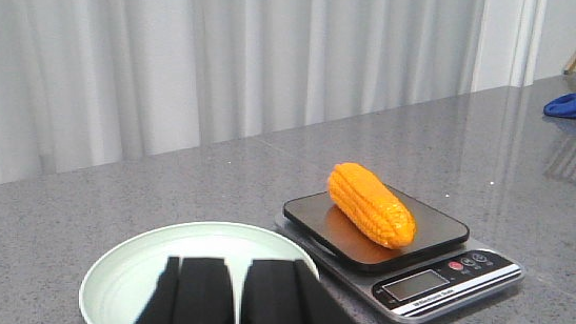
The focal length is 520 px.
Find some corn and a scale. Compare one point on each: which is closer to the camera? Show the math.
Corn: pixel (357, 190), depth: about 48.0 cm
Scale: pixel (415, 283), depth: about 42.8 cm
Compare the depths: 42.8 < 48.0
Closer to the camera: scale
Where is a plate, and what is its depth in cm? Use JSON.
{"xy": [118, 285], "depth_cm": 45.8}
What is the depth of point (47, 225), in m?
0.60
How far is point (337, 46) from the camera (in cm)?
94.1
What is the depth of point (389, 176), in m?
0.70
